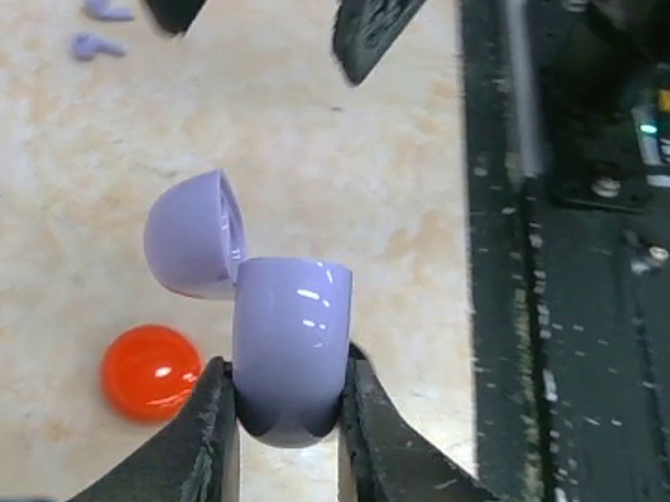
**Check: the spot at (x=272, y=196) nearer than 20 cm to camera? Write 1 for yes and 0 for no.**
0

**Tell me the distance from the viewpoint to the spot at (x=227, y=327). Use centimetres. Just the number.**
37.6

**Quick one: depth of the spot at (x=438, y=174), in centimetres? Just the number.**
46.1

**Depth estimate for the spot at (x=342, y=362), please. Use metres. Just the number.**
0.123

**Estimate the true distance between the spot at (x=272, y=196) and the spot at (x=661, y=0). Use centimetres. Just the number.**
23.5

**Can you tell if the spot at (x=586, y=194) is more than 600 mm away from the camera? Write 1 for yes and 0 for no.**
0

